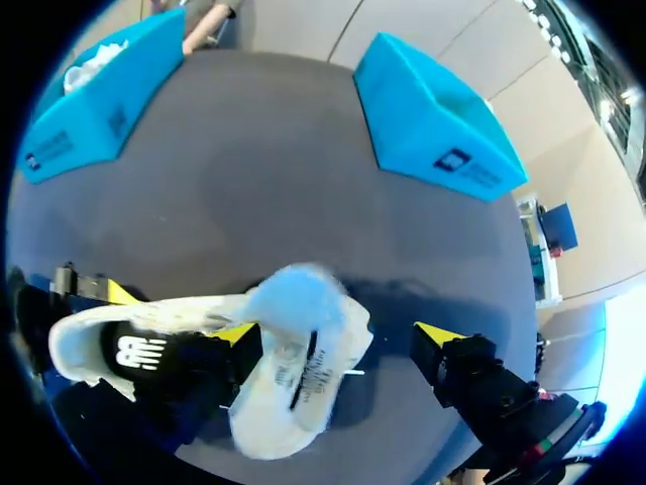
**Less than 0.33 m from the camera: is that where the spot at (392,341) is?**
yes

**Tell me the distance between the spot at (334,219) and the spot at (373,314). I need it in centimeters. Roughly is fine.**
They're about 12 cm apart.

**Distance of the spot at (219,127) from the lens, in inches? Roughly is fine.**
I'd say 9 in.

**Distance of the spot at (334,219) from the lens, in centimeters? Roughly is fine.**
Roughly 26 cm.

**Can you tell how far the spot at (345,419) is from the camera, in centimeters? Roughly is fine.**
About 19 cm from the camera.

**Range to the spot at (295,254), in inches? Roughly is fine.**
That's 9 in.

